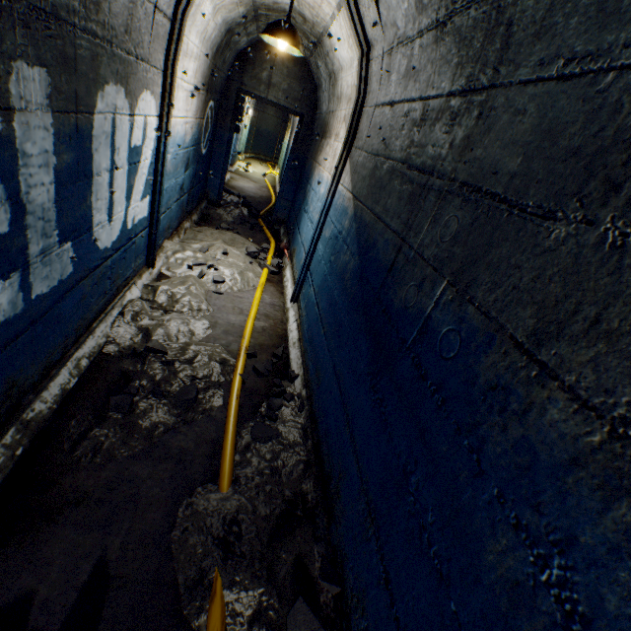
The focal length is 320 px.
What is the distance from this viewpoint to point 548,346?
0.80 metres

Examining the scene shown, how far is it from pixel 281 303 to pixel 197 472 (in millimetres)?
2450

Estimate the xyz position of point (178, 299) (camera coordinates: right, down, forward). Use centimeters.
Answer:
(-139, -17, 321)

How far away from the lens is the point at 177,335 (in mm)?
2816

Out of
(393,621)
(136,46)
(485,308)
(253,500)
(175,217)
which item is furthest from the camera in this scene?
(175,217)

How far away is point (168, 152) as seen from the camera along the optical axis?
3.01 meters

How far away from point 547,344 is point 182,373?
2.29 m

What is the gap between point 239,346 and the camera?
3029mm

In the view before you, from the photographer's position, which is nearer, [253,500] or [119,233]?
[253,500]

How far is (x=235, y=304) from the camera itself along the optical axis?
366 cm

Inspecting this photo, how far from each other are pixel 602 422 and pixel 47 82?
2.21m

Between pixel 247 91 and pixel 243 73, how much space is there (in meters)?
0.26

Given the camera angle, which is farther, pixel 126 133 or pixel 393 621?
pixel 126 133

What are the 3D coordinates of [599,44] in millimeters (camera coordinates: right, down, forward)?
(738, -702, 819)

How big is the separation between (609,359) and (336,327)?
1699mm

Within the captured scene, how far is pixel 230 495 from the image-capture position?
1759 millimetres

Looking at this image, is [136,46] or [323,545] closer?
[323,545]

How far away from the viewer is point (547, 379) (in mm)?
780

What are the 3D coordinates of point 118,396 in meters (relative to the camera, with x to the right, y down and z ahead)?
(-1.27, 0.53, 2.04)

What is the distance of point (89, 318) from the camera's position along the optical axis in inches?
90.2

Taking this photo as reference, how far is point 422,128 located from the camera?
1711 millimetres

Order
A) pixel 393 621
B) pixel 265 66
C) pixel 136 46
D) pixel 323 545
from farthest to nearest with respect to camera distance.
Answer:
pixel 265 66 > pixel 136 46 > pixel 323 545 > pixel 393 621

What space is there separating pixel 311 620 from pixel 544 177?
193cm
